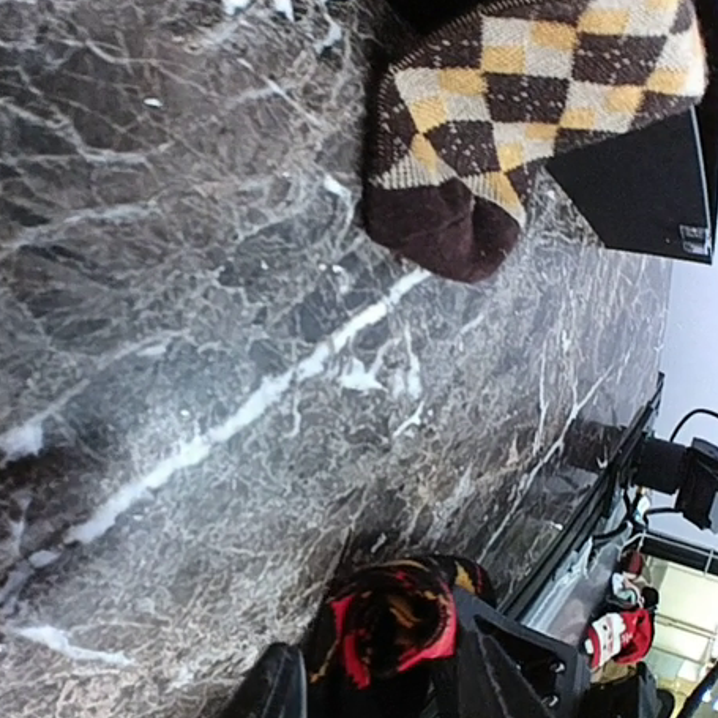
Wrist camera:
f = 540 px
Query: If the sock at (x=532, y=78) started tipping sideways toward the marble at (x=168, y=390), which side of the sock at (x=532, y=78), left or right as the camera sees it, would need a brace?
Result: Left.
Query: A cursor meant for the marble at (x=168, y=390) was placed on the sock at (x=532, y=78) by mistake. Which direction, as seen in this photo, corrects it: right or left?
Result: Left.
